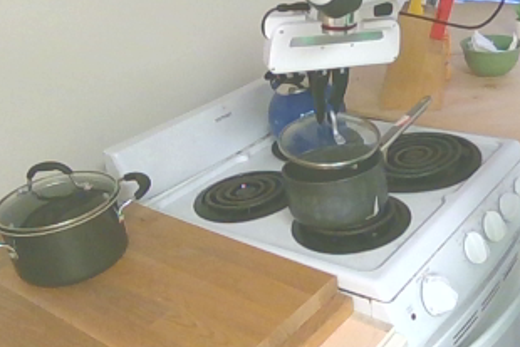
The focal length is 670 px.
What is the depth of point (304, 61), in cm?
94.5
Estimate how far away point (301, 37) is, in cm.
92.8
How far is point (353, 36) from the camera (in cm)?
95.5
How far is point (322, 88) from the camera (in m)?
0.987
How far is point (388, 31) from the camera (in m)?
0.965
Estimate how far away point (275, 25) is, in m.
0.914
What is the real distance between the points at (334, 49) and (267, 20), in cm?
10.5
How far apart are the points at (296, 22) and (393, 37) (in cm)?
14.7
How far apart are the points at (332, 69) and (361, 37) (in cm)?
6.2
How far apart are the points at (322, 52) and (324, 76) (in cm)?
4.2
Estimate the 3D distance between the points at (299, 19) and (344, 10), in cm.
17.0
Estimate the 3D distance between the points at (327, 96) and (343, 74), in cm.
4.0
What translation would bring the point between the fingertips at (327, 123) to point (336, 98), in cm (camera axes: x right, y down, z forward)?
1.3, -3.7, -3.1
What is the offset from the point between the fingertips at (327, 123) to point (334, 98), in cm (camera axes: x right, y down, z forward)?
1.1, -3.7, -3.2
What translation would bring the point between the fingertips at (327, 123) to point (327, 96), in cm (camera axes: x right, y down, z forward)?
0.1, -3.9, -3.8
